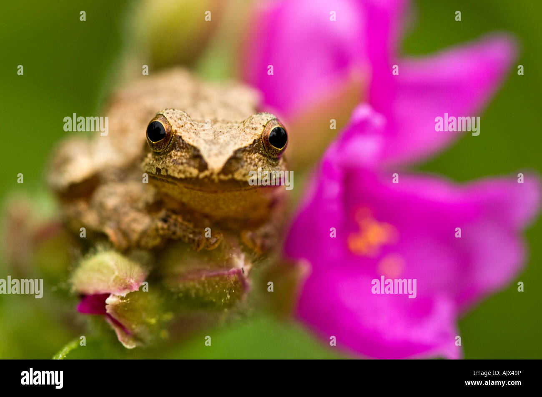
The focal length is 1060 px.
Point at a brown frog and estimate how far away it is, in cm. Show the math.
Pixel: (175, 167)
Edge pixels: (48, 178), (284, 159)
Apparent span = √((284 - 48)² + (178 - 159)²) = 237 px
Physical span ≈ 1.7 cm
Distance = focal length · physical span / apparent span = 1060 · 1.7 / 237 = 7.6 cm
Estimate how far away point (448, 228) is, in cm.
9.7
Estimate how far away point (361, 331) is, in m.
0.090
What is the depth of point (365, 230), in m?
0.094
